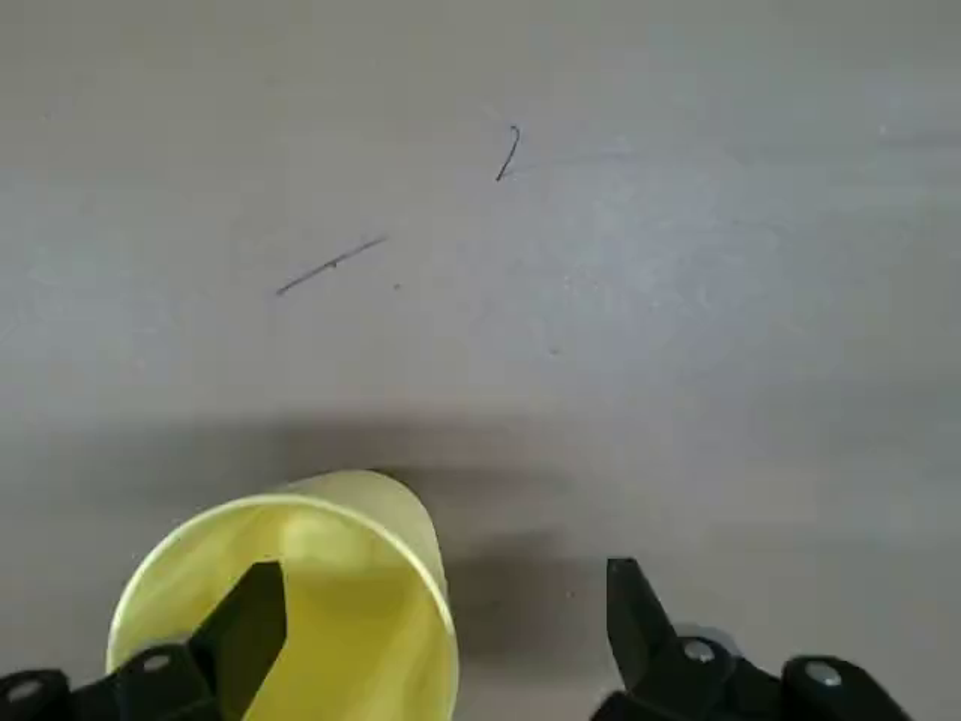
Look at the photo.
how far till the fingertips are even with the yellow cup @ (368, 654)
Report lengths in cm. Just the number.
1.7
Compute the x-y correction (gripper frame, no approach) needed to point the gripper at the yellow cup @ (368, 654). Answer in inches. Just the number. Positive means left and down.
1.0, 1.4
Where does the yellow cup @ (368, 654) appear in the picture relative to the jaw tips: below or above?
below
